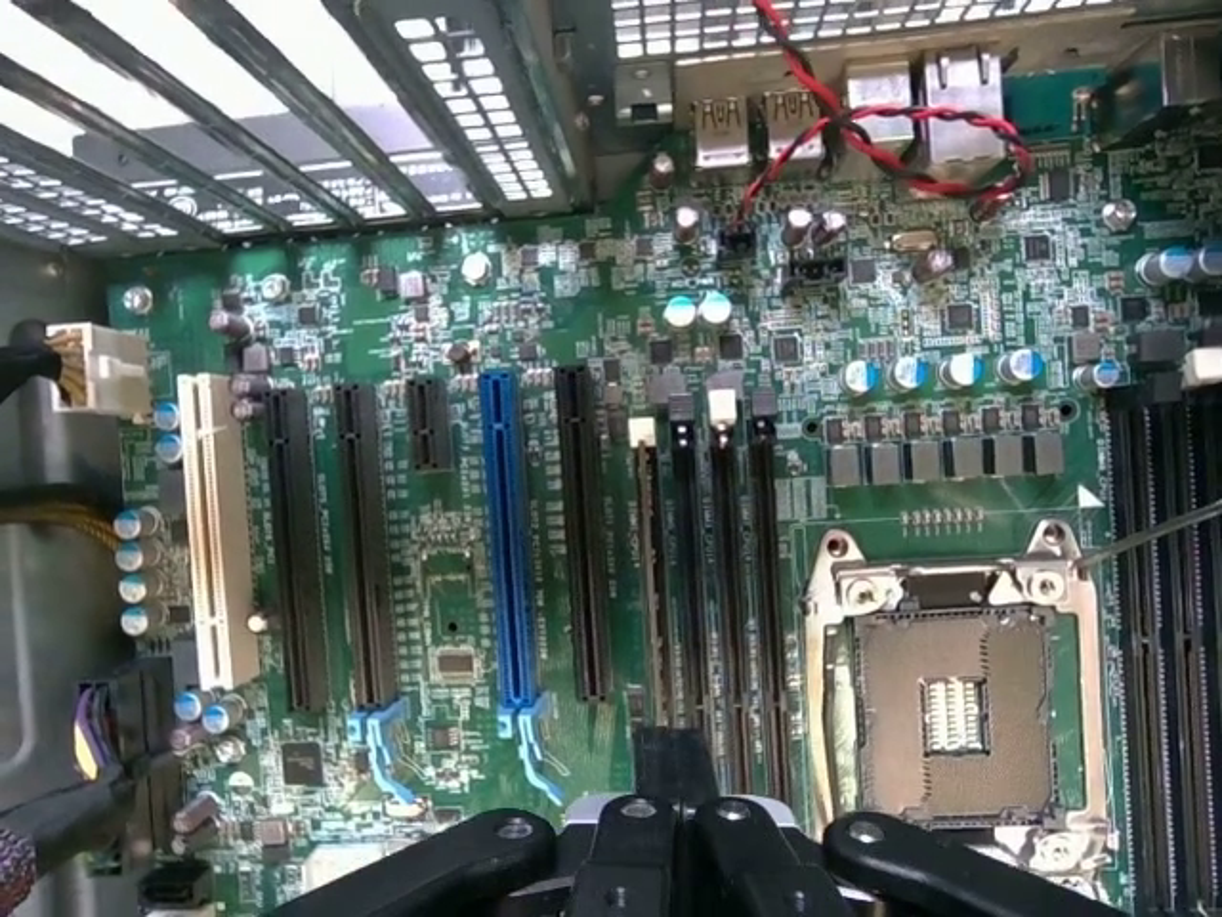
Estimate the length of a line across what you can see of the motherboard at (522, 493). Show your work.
True span ≈ 27.8 cm
Edge pixels: (124, 496), (1132, 489)
Apparent span = √((1132 - 124)² + (496 - 489)²) = 1008 px
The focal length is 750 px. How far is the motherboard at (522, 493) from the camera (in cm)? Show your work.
Distance from the camera = focal length × true span / apparent span = 750 × 27.8 / 1008 = 20.7 cm
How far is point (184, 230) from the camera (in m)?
0.200
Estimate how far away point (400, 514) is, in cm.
21.3
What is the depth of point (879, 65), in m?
0.171
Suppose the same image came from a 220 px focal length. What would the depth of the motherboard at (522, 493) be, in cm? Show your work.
Distance from the camera = focal length × true span / apparent span = 220 × 27.8 / 1008 = 6.1 cm
